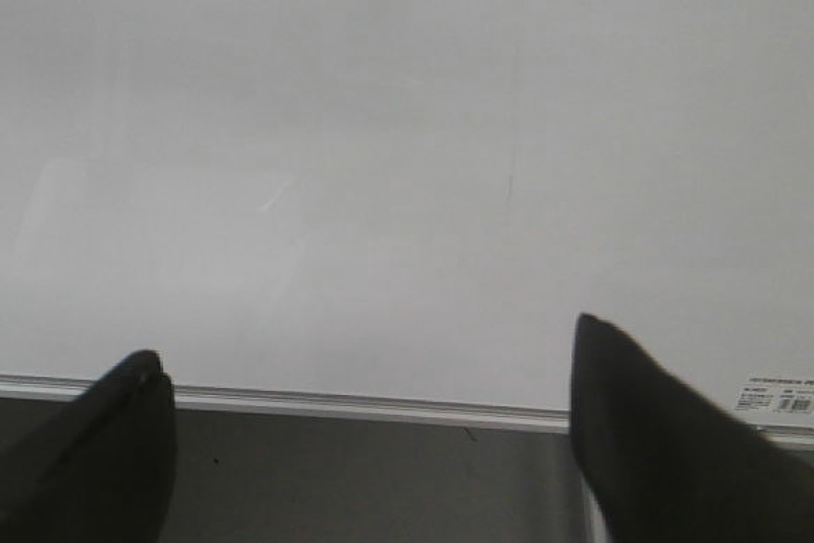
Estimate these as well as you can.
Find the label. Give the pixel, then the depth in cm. column 774, row 394, 39.0 centimeters
